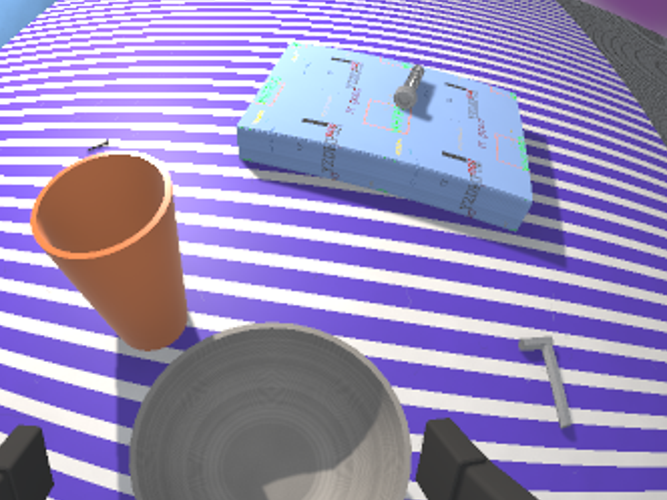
Need depth of the bolt at (406, 93) from the camera.
The range from the camera to the bolt at (406, 93) is 34.8 centimetres.
What's the depth of the point at (573, 322) in this frame?
The point at (573, 322) sits 29.4 centimetres from the camera.
From where this photo was taken, how far away is the bowl at (270, 458)?
The range from the camera to the bowl at (270, 458) is 21.3 centimetres.
Find the depth of the cup at (107, 217).
The camera is separated from the cup at (107, 217) by 21.7 centimetres.
Estimate the distance between the camera and the book at (388, 141).
Relative to the camera, the book at (388, 141) sits at a depth of 33.3 centimetres.
From this vantage point, how far off is the hex key at (553, 374)?
Along the camera's viewing axis, the hex key at (553, 374) is 26.0 centimetres out.
Of the point at (410, 97) and the point at (380, 358), which lies nearer to the camera?
In this photo, of the point at (410, 97) and the point at (380, 358), the one closer to the camera is the point at (380, 358).
Given 10 centimetres, is the point at (531, 414) nearer the camera than that?
Nope
